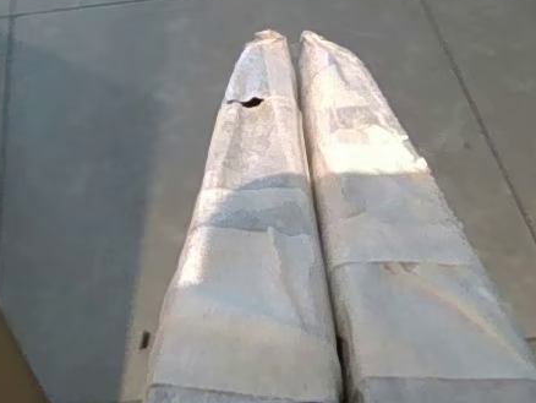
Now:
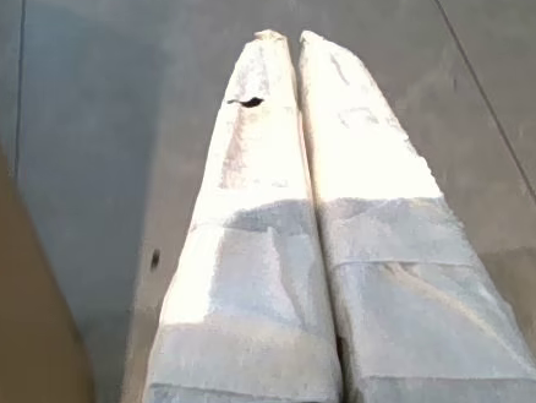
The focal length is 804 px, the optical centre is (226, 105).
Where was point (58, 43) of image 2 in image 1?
[45, 92]
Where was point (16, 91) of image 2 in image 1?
out of view
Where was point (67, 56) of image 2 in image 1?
[55, 107]
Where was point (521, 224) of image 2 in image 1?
out of view
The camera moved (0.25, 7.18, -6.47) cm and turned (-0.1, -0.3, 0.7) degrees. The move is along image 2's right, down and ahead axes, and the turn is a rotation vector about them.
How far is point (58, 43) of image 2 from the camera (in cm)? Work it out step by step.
In image 1: (45, 92)
Lens distortion: small
Without the rotation = (45, 92) rotated by (0.1, 0.3, -0.7) degrees = (49, 93)
Disparity in y = 93 - 43 = 50 px
Pixels from centre = 93 - 105 = -12 px
Depth = (focal length * move down - pixels from centre * move ahead) / disparity = (804 * 7.18 - (-12) * (-6.47)) / 50 = (5772.72 - 77.64) / 50 = 5695.08 / 50 = 113.9 cm
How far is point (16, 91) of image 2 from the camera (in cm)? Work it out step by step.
In image 1: out of view, so can't triangulate
Depth by eye: about 108.4 cm
